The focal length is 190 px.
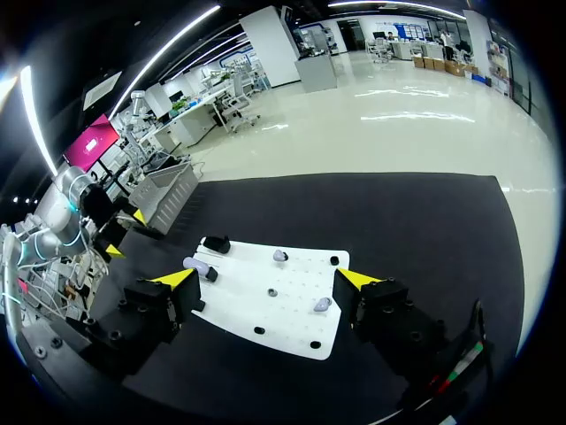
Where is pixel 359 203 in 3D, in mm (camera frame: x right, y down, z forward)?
(153, -7, 305)

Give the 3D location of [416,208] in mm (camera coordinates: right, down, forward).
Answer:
(242, 3, 248)

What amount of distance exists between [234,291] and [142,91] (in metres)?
2.99

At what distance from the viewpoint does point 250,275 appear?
288mm

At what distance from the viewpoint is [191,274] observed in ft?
0.30

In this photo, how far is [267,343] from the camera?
204 mm

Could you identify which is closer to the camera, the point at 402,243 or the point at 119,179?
the point at 402,243

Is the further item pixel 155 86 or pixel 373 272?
pixel 155 86

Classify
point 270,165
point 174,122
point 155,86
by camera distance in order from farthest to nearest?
point 155,86
point 174,122
point 270,165

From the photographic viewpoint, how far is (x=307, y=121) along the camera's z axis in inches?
92.48

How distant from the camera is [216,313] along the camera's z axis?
0.851 feet

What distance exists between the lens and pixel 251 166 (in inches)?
81.44

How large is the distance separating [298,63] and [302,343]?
4.05 metres

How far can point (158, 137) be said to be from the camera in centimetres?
353.1

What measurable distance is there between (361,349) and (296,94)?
422.5cm

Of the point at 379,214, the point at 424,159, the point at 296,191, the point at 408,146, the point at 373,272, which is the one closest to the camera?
the point at 373,272

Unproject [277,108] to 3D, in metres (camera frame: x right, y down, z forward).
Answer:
(0.091, -1.853, 3.187)

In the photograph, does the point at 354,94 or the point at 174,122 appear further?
the point at 174,122

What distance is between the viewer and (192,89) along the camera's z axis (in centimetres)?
495.2

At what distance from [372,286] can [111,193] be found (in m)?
2.12

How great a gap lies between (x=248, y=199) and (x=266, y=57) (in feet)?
16.81

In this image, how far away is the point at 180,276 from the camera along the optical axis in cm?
8.5

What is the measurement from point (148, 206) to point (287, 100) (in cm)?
352.2
